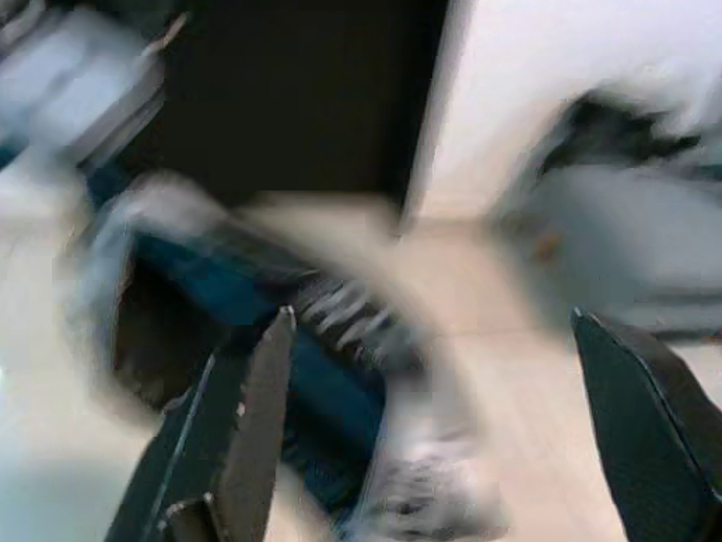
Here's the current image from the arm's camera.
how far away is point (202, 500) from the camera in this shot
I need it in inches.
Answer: 2.6 in
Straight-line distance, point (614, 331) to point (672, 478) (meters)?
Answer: 0.028 m
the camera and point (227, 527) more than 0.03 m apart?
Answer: yes
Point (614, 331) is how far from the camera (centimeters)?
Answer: 9.5 cm
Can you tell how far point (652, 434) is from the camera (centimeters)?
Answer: 7.8 cm
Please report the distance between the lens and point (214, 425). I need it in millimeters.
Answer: 75 mm
